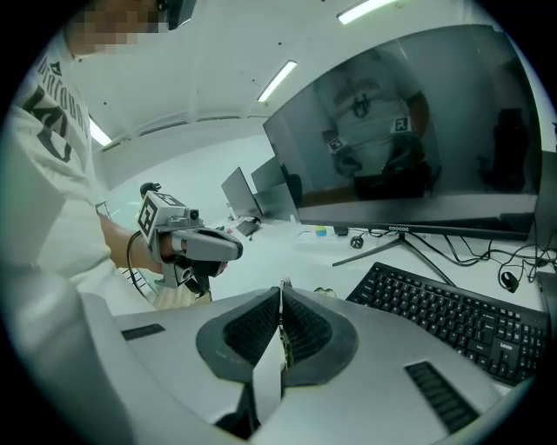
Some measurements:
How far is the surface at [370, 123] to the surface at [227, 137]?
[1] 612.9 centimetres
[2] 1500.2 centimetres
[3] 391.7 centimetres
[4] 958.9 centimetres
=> 3
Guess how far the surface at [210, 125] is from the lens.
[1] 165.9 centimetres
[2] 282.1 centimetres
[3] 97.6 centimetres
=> 2
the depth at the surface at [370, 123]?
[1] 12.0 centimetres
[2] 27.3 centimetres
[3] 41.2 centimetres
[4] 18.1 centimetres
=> 4
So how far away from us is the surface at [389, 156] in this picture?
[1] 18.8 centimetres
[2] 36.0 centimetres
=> 1
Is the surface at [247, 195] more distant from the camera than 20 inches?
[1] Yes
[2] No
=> 1
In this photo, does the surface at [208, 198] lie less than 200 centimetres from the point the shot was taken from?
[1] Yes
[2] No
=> 2
